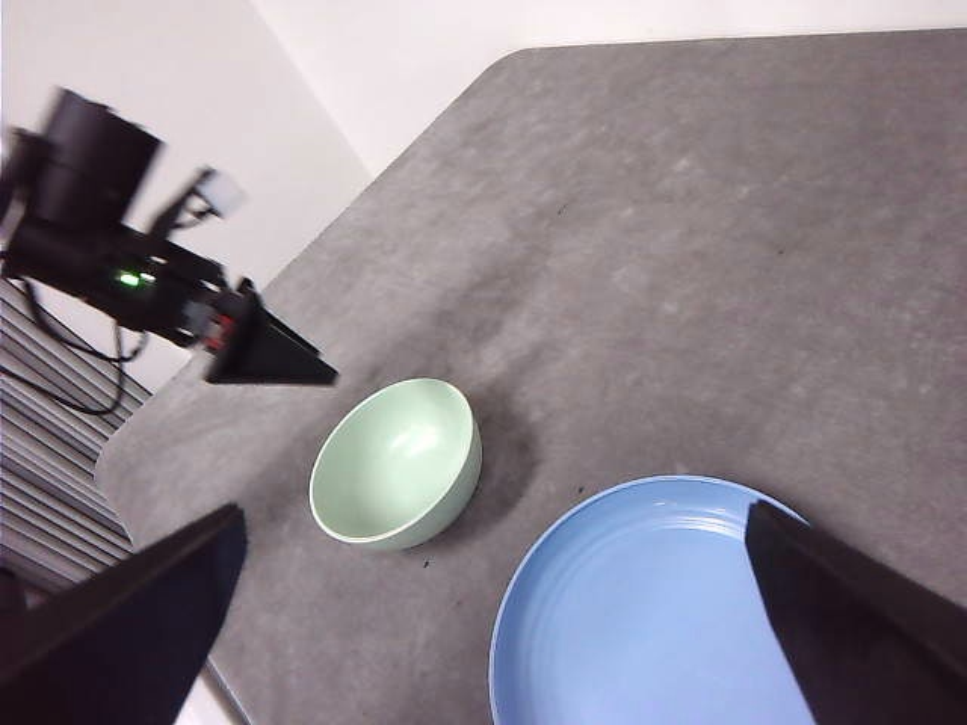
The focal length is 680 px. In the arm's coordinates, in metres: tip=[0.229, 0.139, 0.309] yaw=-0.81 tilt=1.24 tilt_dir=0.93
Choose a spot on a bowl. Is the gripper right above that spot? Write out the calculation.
Bowl: at (396, 459)
Spot straight below the gripper: below the image
Error right in the image ≈ -0.220 m
Error up in the image ≈ 0.285 m
Image right, in the arm's axes = (cos(yaw), sin(yaw)) = (cos(-0.81), sin(-0.81)) = (0.689, -0.724)
Image up, in the arm's axes = (-sin(yaw), cos(yaw)) = (0.724, 0.689)
Move = error right * image right + error up * image up = -0.220 * (0.689, -0.724) + 0.285 * (0.724, 0.689) = (0.055, 0.356) m
Goal = tip + move = (0.229, 0.139) + (0.055, 0.356) = (0.284, 0.495) m
Length of the move = sqrt(0.055^2 + 0.356^2) = 0.360 m
Lined up (within 0.02 m)? 0.360 >= 0.02, so no
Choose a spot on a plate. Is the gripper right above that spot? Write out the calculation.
Plate: at (650, 603)
Spot straight below the gripper: below the image
Error right in the image ≈ -0.036 m
Error up in the image ≈ 0.124 m
Image right, in the arm's axes = (cos(yaw), sin(yaw)) = (cos(-0.81), sin(-0.81)) = (0.689, -0.724)
Image up, in the arm's axes = (-sin(yaw), cos(yaw)) = (0.724, 0.689)
Move = error right * image right + error up * image up = -0.036 * (0.689, -0.724) + 0.124 * (0.724, 0.689) = (0.065, 0.111) m
Goal = tip + move = (0.229, 0.139) + (0.065, 0.111) = (0.294, 0.250) m
Length of the move = sqrt(0.065^2 + 0.111^2) = 0.129 m
Lined up (within 0.02 m)? 0.129 >= 0.02, so no
